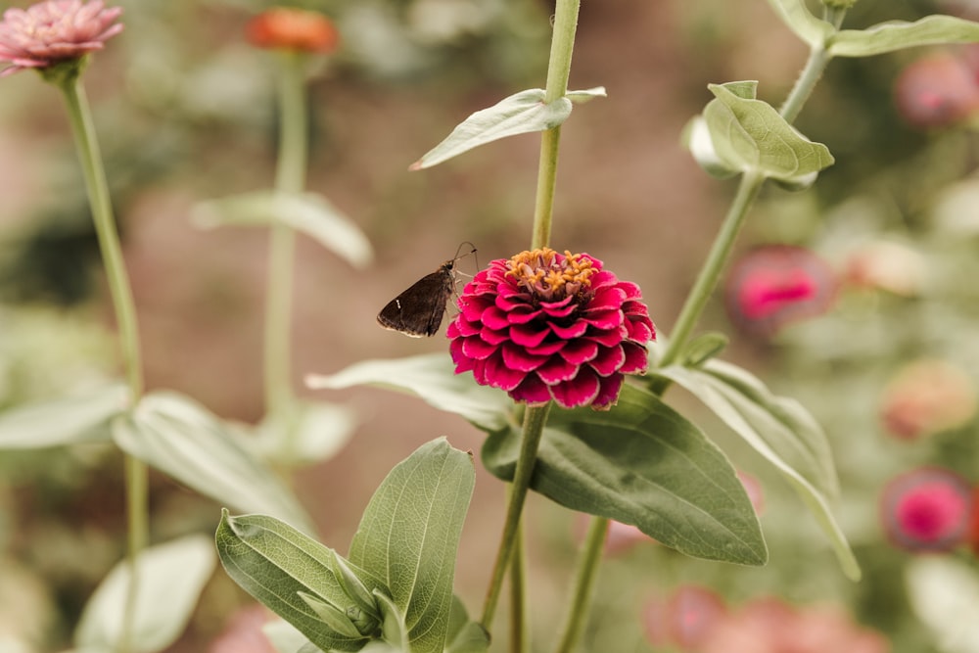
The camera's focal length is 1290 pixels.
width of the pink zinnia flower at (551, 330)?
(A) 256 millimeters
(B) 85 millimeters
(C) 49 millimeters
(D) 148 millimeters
C
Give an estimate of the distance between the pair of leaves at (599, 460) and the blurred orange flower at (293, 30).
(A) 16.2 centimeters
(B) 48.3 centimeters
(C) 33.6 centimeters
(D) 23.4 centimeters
C
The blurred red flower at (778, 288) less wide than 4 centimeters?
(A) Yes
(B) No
B
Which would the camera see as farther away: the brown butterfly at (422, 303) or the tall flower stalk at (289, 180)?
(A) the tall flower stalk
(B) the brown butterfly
A
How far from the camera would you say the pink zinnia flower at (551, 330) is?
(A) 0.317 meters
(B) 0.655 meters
A
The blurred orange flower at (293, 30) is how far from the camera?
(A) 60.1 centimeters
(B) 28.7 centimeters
A
